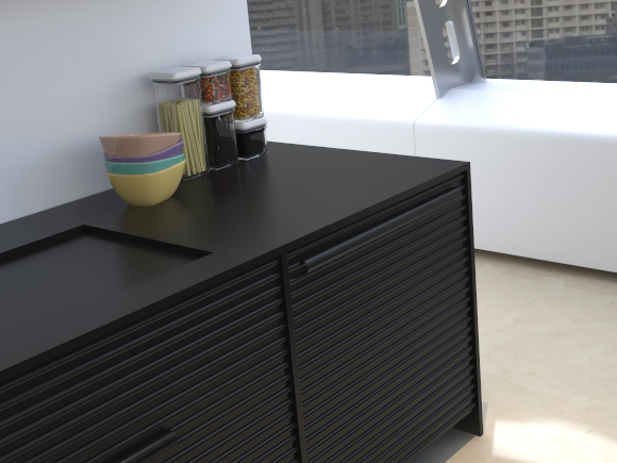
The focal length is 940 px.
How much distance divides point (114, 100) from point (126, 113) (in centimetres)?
6

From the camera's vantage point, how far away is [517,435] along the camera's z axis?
114 inches

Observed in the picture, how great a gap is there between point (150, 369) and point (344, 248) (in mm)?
595

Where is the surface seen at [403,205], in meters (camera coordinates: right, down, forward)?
(0.25, -0.07, 2.45)

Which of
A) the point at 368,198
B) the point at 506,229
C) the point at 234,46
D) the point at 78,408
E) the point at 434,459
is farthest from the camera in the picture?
the point at 506,229

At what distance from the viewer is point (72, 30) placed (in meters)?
2.55

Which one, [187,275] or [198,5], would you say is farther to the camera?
[198,5]

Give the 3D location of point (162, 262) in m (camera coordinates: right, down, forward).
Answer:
(-0.32, 0.07, 2.12)

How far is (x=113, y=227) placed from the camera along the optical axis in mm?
2347

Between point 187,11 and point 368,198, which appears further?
point 187,11

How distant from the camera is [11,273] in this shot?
2.14 metres

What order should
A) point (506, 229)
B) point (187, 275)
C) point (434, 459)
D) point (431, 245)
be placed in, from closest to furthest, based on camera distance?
point (187, 275), point (431, 245), point (434, 459), point (506, 229)

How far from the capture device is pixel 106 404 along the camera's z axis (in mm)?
1791

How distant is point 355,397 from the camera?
2394 millimetres

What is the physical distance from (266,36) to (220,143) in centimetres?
277

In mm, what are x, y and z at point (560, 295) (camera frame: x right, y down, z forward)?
(1031, 260, 3877)

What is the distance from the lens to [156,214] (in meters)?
2.42

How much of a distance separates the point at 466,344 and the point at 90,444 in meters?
1.33

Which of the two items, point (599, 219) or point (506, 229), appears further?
point (506, 229)

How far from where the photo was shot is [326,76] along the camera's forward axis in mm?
5282

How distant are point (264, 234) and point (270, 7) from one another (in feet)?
11.0

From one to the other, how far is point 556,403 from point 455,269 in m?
0.68

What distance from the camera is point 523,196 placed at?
4086 millimetres
